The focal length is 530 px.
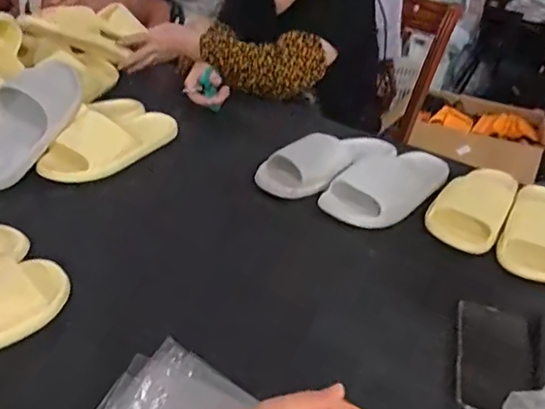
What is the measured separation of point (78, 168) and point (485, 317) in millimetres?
620

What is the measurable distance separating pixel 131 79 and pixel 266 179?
516 mm

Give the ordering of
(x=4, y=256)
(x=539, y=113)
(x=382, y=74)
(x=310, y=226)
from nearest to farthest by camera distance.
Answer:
1. (x=4, y=256)
2. (x=310, y=226)
3. (x=382, y=74)
4. (x=539, y=113)

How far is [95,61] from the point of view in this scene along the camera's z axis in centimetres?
111.9

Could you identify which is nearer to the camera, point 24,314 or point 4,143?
point 24,314

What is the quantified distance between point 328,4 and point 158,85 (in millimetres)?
450

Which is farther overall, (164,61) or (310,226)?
(164,61)

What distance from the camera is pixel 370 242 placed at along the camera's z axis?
72.9 centimetres

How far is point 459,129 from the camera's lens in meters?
2.513

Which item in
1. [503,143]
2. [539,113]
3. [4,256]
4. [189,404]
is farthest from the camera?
[539,113]

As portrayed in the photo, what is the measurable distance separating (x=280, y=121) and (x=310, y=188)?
447mm

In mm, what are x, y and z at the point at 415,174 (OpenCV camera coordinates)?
(235, -49, 881)

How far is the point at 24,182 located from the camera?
0.787 m

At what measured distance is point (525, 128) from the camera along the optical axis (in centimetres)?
253.0

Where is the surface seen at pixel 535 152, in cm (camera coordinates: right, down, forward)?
(108.5, -21.3, 224.5)

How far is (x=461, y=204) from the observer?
0.798 m

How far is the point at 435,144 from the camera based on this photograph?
7.645 feet

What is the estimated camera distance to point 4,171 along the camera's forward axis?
0.779m

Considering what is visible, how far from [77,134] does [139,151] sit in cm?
10.2

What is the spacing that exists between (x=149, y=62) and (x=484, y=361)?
92.8cm

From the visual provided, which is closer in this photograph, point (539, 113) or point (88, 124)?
point (88, 124)

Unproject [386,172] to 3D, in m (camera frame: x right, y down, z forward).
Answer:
(0.181, -0.051, 0.858)

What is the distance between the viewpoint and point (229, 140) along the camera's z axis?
1.141 metres
